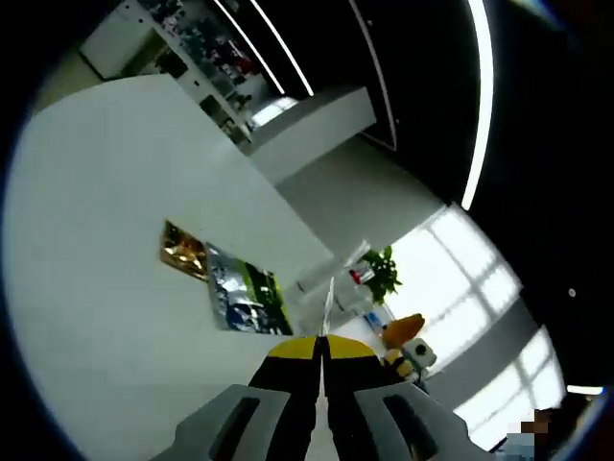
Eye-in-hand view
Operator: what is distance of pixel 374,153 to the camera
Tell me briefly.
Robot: From where the picture was taken, pixel 374,153 is about 318 cm away.
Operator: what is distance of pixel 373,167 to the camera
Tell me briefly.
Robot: From where the picture was taken, pixel 373,167 is about 305 cm away.
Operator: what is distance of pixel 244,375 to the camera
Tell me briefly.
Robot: From where the picture was taken, pixel 244,375 is about 14 cm away.
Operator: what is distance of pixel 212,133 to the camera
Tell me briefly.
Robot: From where the picture was taken, pixel 212,133 is about 53 cm away.
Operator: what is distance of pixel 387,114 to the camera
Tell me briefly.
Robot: From where the picture was taken, pixel 387,114 is about 248 cm away.
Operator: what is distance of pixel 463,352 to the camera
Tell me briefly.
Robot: From where the picture was taken, pixel 463,352 is about 153 cm away.
